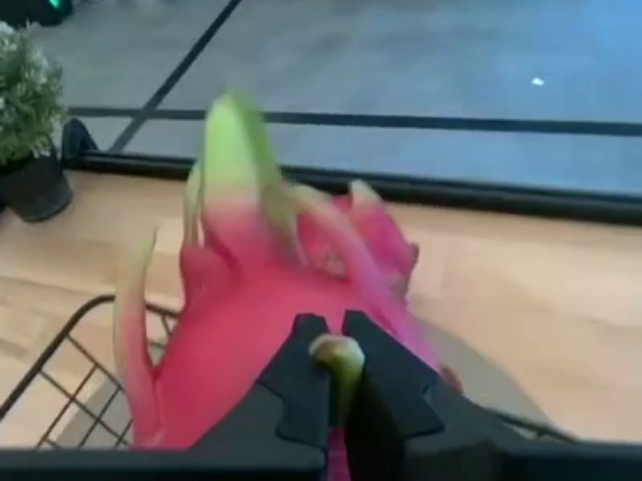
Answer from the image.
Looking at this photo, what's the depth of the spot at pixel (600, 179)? 1.641 metres
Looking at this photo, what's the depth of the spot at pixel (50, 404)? 0.405 metres
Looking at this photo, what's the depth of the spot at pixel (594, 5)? 2.307 metres
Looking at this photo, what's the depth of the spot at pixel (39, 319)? 0.467 metres
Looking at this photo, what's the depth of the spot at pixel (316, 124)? 2.093 metres
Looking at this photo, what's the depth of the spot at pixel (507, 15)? 2.393 metres
